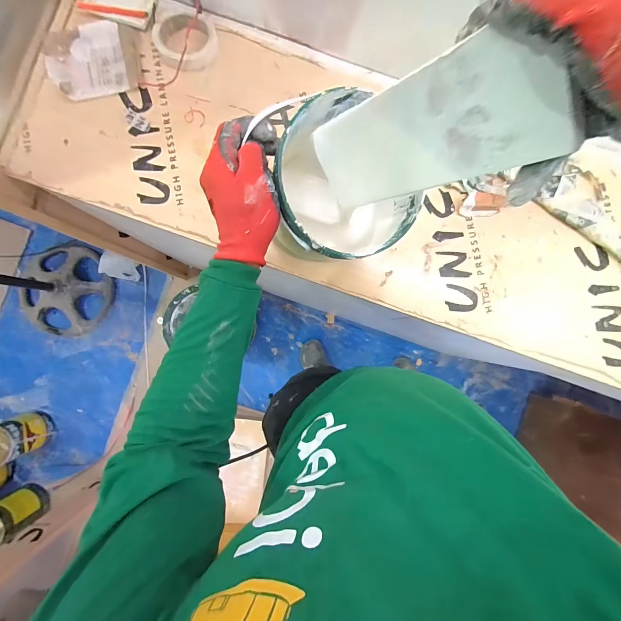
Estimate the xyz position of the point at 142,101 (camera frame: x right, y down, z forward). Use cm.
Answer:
(-31.8, -39.6, 56.5)

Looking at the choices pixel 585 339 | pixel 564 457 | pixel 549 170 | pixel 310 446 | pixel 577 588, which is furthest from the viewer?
pixel 564 457

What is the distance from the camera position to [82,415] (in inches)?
56.93

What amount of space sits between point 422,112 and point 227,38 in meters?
0.547

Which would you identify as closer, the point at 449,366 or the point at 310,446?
the point at 310,446

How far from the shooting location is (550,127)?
182 mm

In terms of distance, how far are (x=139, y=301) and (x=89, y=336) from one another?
27.1 cm

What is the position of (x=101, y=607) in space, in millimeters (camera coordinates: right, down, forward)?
(-127, 181, 182)

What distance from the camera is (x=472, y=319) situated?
53.9 centimetres

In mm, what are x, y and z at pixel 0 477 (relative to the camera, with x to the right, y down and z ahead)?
(-1346, 725, 1296)

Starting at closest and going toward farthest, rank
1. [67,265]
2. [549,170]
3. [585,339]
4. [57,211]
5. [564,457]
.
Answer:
[549,170]
[585,339]
[57,211]
[564,457]
[67,265]

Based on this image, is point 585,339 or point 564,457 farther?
point 564,457

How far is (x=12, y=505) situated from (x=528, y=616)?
6.221 ft

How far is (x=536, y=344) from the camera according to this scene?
0.541 metres

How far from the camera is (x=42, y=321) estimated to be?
4.518ft

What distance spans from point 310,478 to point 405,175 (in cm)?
28.2

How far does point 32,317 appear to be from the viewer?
4.566 ft

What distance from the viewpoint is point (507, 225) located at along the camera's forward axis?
0.548 meters

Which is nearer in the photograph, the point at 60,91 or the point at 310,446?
the point at 310,446

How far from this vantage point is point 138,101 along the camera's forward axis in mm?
563

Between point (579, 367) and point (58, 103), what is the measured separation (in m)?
1.063

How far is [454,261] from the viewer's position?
21.54 inches

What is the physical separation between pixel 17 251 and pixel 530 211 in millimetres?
2016
